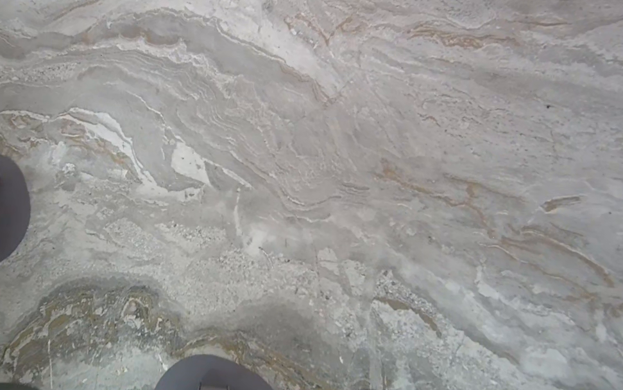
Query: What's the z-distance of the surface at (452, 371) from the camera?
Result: Approximately 28 cm.
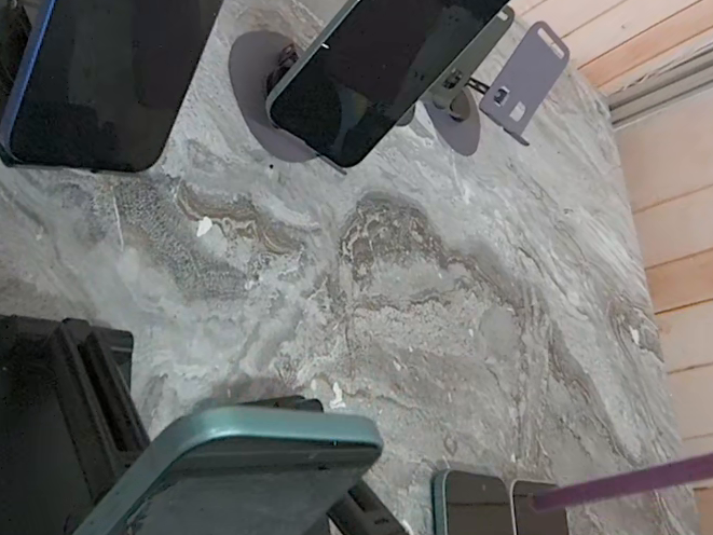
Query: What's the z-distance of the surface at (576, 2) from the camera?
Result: Approximately 77 cm.
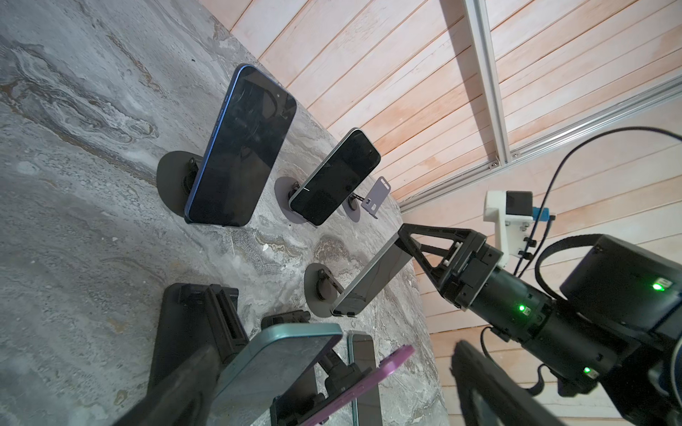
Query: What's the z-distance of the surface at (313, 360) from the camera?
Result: Approximately 17 cm.
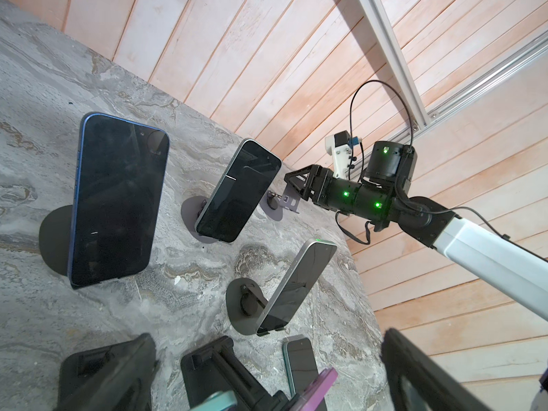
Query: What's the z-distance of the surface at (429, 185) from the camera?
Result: Approximately 71 cm.
